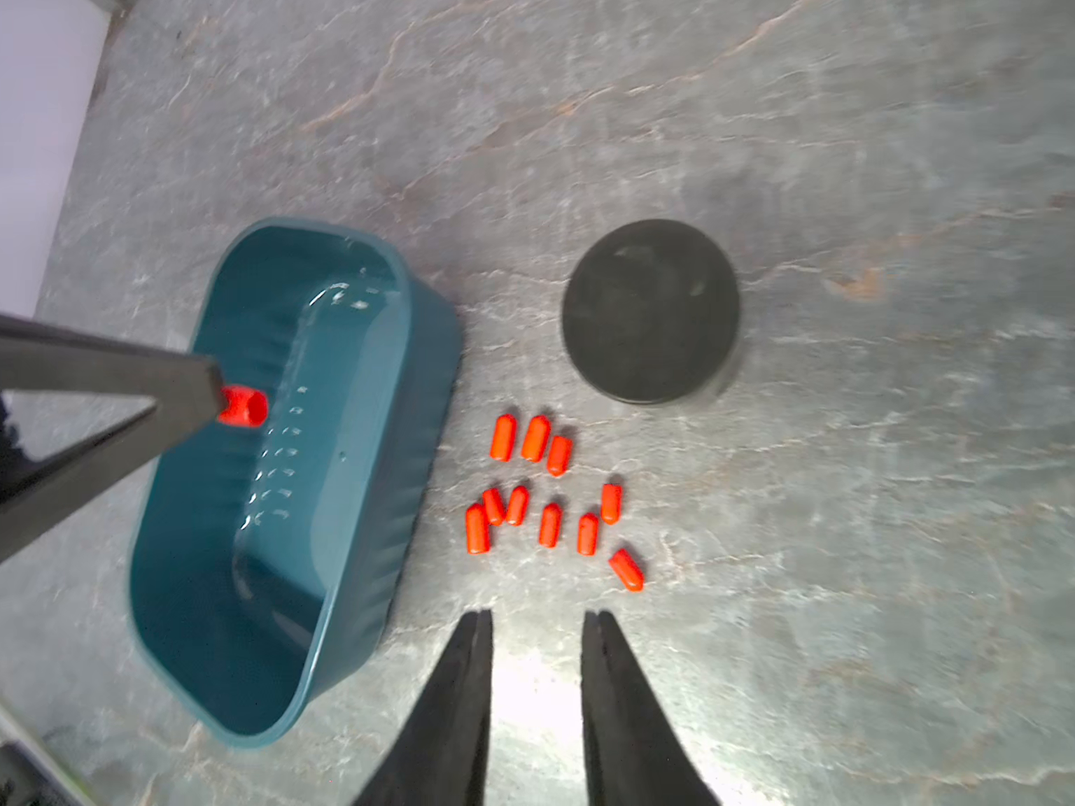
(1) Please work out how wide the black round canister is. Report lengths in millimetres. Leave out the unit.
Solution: 67
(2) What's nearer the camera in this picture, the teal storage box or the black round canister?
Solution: black round canister
